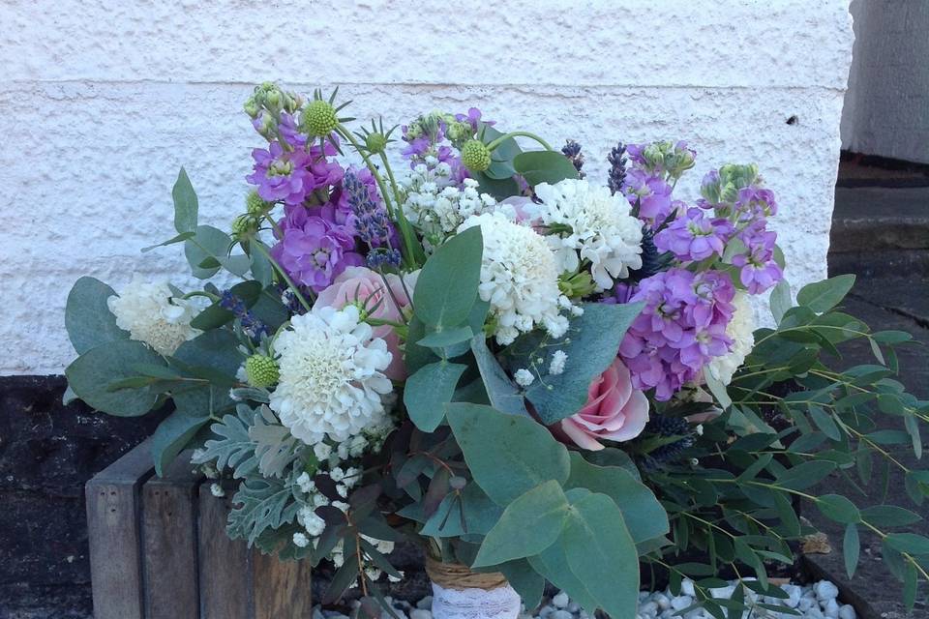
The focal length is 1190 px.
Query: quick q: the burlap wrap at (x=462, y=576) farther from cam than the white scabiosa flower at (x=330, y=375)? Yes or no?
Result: Yes
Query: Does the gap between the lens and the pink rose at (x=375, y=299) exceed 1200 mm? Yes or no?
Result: No
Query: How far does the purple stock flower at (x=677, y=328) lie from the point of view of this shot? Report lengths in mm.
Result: Around 574 mm.
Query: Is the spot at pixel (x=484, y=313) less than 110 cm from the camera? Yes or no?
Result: Yes
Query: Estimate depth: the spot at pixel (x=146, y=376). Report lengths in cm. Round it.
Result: Somewhere near 63 cm.
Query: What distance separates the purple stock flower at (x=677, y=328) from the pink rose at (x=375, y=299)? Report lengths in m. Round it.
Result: It's about 0.15 m.
